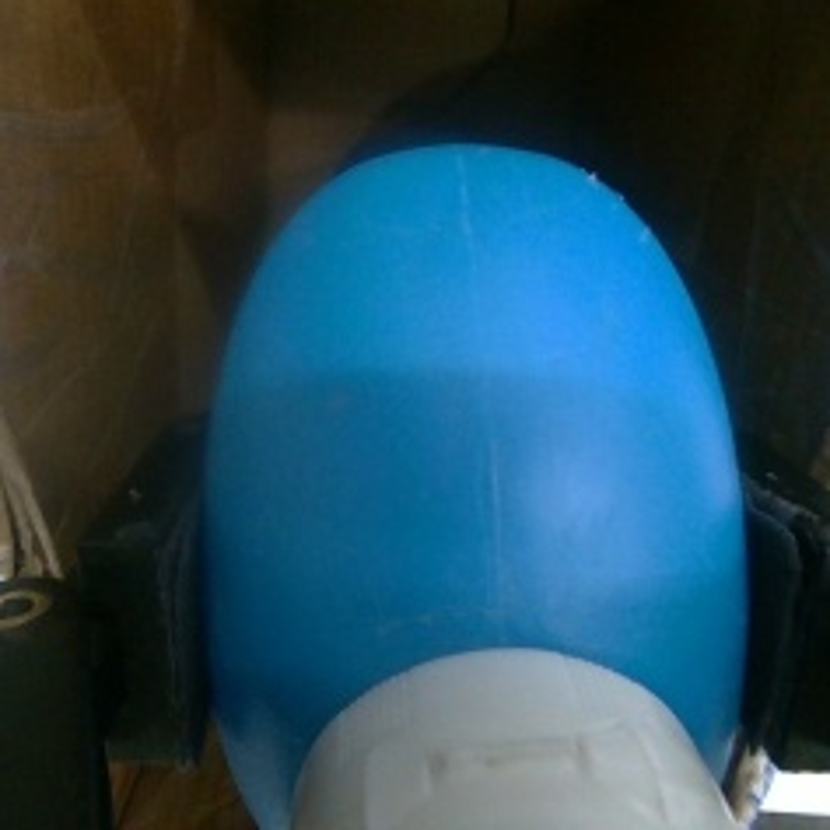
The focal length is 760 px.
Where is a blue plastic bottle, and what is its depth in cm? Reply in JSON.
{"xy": [478, 499], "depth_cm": 6.8}
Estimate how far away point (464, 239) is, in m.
0.075
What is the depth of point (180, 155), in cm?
14.0
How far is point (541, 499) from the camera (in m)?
0.068
